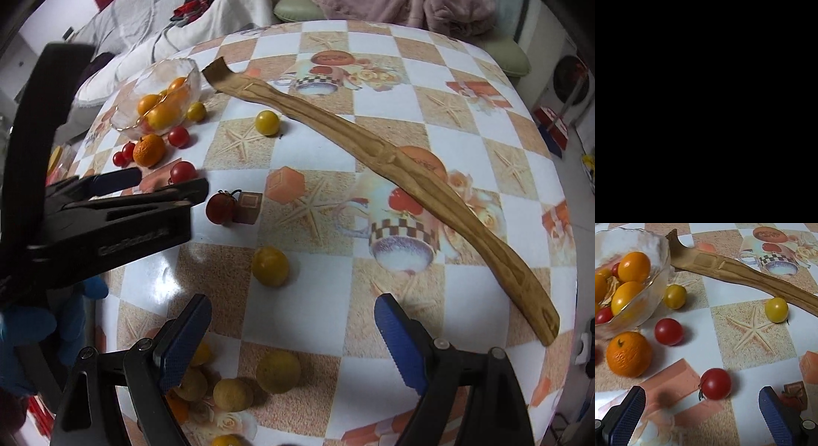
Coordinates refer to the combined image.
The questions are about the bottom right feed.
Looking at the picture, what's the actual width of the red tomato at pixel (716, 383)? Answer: approx. 22 millimeters
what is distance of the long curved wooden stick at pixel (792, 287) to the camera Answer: approx. 158 millimeters
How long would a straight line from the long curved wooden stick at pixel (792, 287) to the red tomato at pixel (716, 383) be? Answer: approx. 124 millimeters
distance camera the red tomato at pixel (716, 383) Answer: approx. 117 millimeters
